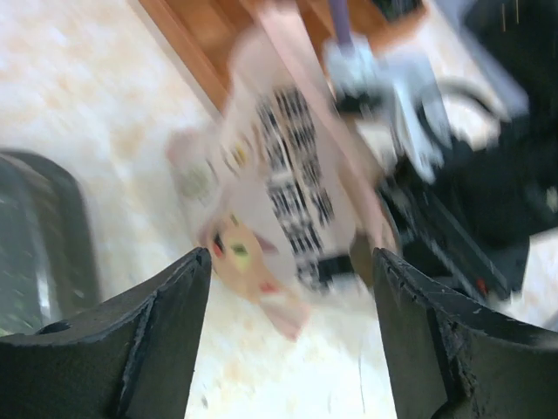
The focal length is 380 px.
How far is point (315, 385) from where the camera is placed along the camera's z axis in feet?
1.315

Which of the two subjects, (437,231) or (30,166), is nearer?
(437,231)

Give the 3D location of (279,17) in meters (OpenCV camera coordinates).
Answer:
(0.001, -0.121, 0.235)

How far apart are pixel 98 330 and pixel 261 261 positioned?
23.1 cm

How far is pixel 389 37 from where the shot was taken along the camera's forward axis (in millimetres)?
542

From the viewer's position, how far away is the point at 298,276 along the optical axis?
0.938 feet

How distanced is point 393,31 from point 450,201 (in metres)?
0.423

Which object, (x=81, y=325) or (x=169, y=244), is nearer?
(x=81, y=325)

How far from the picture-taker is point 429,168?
0.665ft

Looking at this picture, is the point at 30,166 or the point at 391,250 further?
the point at 30,166

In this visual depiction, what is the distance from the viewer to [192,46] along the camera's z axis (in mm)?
429

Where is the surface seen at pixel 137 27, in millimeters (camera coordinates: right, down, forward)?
(-175, -226, 470)

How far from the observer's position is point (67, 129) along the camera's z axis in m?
0.414

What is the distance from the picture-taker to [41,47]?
43.3 centimetres

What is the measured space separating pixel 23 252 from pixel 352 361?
1.170 feet

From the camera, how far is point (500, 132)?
0.634 feet

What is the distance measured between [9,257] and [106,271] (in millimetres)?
88
